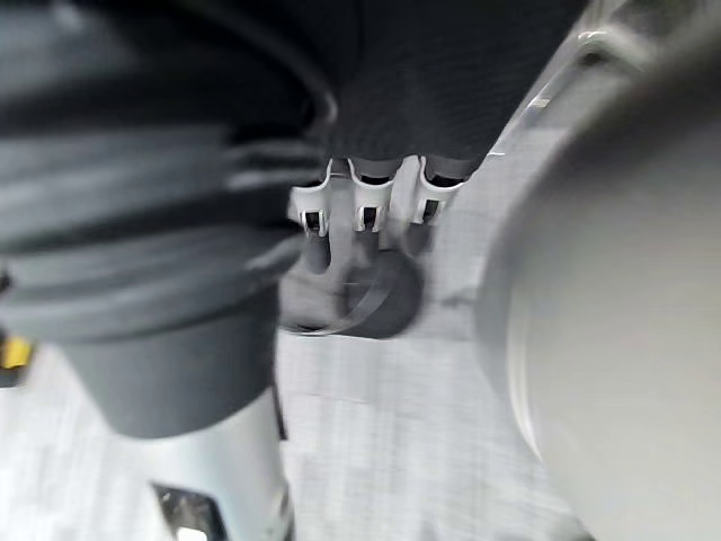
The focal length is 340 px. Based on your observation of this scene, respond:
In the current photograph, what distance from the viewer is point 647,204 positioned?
6.5cm

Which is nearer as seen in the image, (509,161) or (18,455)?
(509,161)

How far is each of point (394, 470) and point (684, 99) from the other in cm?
65.0

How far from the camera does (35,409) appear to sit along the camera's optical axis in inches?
42.65

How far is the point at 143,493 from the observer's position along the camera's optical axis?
871 mm

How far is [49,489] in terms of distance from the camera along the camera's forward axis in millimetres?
1003

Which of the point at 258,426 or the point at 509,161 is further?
the point at 509,161

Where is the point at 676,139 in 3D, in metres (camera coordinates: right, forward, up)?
(0.059, 0.061, 0.026)

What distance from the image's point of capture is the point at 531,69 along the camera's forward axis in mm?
63

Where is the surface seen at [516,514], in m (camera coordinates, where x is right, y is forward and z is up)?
(0.246, 0.500, -0.337)

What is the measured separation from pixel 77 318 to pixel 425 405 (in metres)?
0.62

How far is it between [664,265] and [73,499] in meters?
1.37

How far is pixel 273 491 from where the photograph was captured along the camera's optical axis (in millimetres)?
65

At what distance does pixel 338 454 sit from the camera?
2.158 ft

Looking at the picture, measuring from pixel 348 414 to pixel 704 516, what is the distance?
0.65 meters

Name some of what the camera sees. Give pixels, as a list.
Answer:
- small bin (355, 306)

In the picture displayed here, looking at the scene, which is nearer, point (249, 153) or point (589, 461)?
point (249, 153)

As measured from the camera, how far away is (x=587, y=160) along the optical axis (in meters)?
0.08
